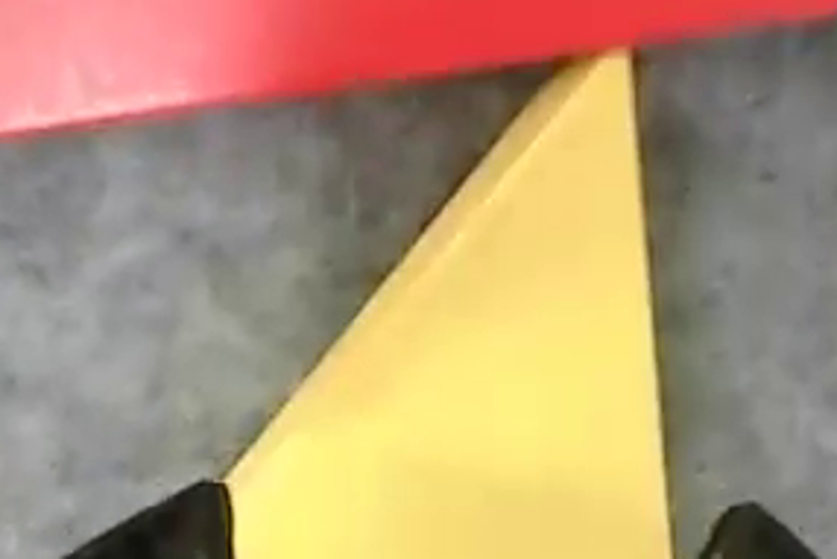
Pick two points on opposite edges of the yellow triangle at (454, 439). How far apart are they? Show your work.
Real size ≈ 4.1 cm
Edge pixels: (244, 457), (655, 423)
Size in the image = √((655 - 244)² + (457 - 423)²) = 412 px
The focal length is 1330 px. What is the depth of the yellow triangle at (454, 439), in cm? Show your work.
Depth = focal length × real size / size in the image = 1330 × 4.1 / 412 = 13.2 cm
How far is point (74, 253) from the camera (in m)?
0.13
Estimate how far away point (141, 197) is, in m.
0.13
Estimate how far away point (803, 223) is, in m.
0.13
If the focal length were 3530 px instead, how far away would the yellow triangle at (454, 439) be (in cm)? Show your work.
Depth = focal length × real size / size in the image = 3530 × 4.1 / 412 = 35.1 cm
